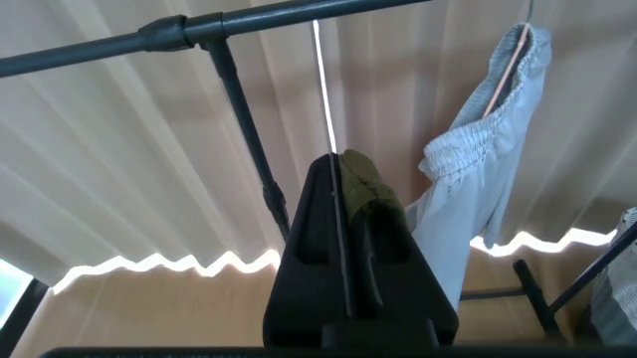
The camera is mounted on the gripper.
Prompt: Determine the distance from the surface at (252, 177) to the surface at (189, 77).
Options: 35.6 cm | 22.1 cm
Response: 35.6 cm

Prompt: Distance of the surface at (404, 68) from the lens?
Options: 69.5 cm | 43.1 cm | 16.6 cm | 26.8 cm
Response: 69.5 cm

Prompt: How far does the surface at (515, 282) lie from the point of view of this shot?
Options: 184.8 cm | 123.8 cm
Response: 123.8 cm

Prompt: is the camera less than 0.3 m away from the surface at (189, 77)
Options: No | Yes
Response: No

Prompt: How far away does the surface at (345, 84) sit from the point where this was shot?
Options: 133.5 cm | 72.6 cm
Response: 72.6 cm

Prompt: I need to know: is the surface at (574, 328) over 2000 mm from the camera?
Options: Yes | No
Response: No

